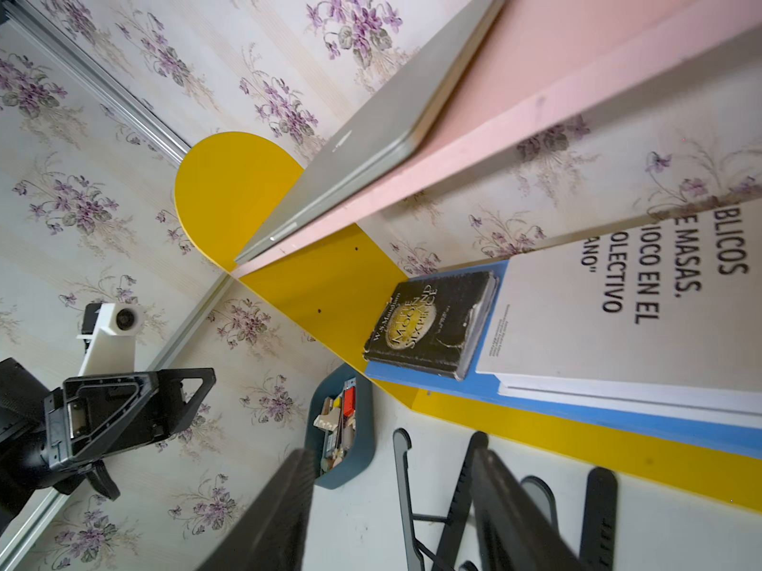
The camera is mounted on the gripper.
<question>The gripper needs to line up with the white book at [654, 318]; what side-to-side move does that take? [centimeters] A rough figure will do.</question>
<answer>right 21</answer>
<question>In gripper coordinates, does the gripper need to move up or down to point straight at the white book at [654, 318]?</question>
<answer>down</answer>
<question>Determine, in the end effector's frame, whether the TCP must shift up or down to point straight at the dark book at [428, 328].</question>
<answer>down</answer>
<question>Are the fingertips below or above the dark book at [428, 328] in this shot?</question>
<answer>below</answer>
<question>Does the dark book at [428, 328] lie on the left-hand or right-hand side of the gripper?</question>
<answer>right</answer>
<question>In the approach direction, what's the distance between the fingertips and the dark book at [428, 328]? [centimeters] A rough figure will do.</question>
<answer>34</answer>
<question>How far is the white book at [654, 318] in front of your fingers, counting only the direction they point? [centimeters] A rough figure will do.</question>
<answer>15</answer>
